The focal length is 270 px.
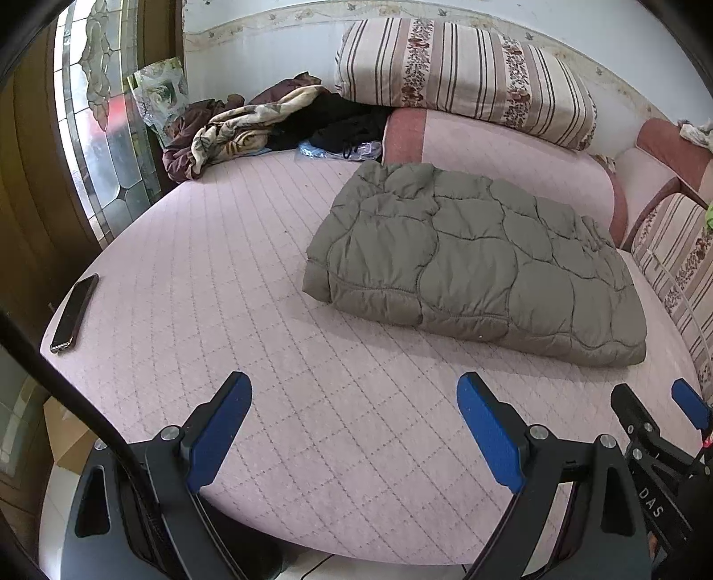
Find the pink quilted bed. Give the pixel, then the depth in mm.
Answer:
(249, 276), 368 mm

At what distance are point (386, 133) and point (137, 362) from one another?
76.7cm

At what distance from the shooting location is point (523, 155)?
0.557 meters

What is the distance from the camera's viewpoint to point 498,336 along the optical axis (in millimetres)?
269

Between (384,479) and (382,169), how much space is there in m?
0.427

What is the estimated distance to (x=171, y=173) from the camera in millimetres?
600

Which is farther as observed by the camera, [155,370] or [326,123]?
[326,123]

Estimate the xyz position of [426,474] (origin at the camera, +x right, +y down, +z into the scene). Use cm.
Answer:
(6.4, 15.9, 20.4)

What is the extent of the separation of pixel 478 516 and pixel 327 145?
0.832m

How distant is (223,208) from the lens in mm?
518

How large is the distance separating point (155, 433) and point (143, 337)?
137mm

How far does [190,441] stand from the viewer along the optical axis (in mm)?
64

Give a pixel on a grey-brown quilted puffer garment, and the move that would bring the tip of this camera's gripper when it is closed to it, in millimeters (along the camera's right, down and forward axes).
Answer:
(472, 263), offset (124, -72, 138)

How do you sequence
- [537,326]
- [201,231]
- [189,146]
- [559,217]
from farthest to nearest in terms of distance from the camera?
[189,146] → [201,231] → [559,217] → [537,326]

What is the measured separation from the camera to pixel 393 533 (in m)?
0.169

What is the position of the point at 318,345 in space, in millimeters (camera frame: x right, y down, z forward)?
(-40, 52, 297)

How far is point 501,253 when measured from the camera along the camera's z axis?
27.6cm

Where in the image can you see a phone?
(73, 312)

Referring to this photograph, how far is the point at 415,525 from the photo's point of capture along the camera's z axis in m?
0.173

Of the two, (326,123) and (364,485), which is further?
(326,123)
